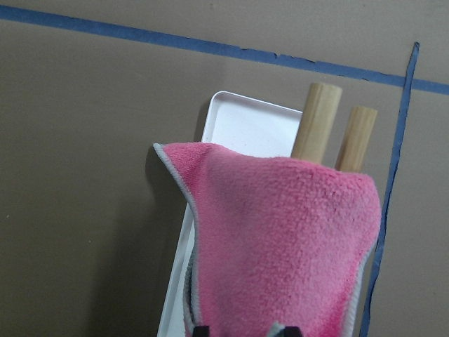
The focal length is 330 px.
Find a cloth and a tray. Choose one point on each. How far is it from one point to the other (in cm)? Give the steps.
Cloth: at (287, 226), depth: about 15.2 cm
Tray: at (256, 128), depth: about 29.0 cm
Gap across the image: about 6.4 cm
Depth gap = 29.0 - 15.2 = 13.8 cm
Straight-line distance = sqrt(gap across the image^2 + depth gap^2) = sqrt(6.4^2 + 13.8^2) = 15.2 cm
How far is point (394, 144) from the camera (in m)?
0.320
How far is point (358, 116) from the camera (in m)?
0.189
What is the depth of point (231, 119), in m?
0.285
